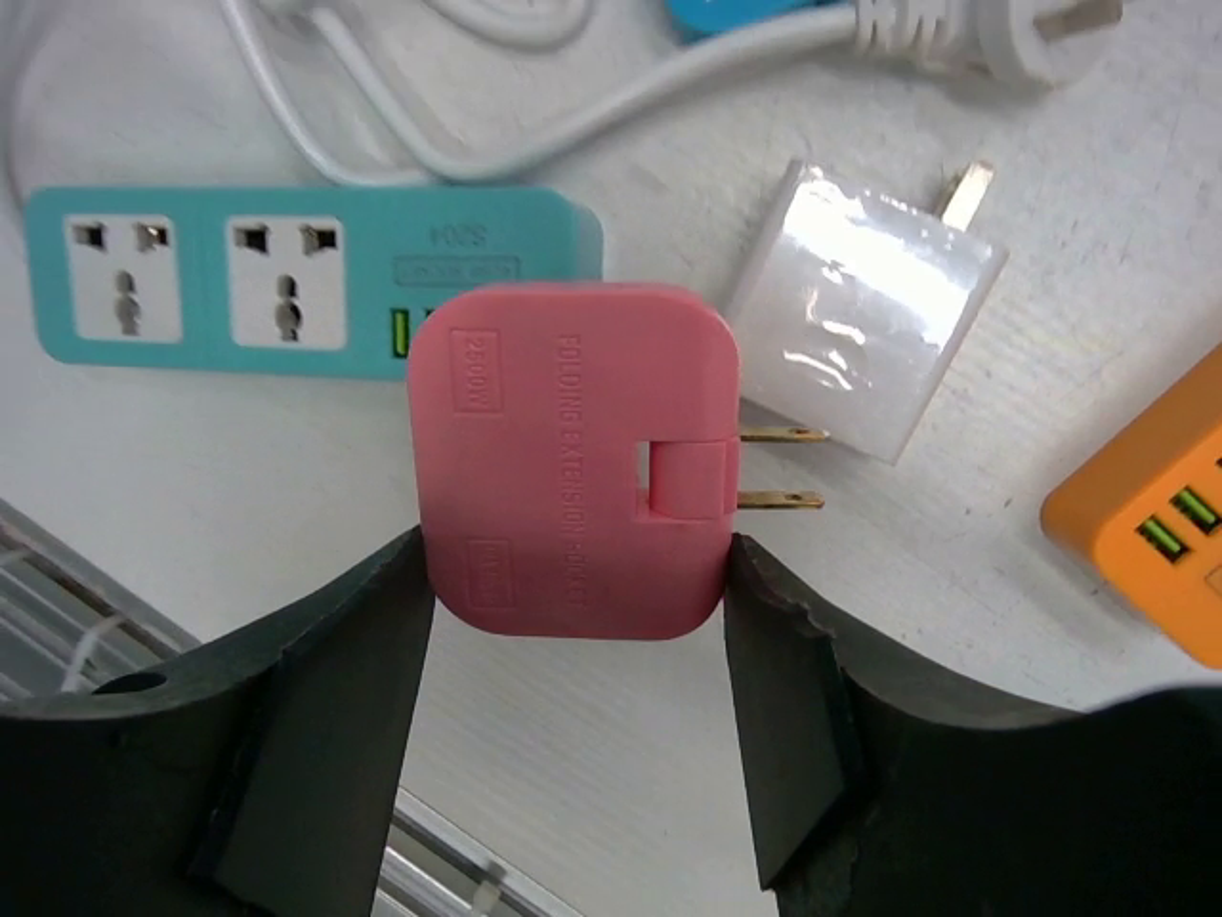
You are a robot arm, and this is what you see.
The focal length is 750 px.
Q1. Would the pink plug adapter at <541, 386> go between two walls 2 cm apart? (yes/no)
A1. no

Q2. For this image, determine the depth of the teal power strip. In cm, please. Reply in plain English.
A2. Estimated at 19.5 cm.

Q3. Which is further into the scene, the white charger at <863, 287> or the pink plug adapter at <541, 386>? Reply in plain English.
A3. The white charger is farther.

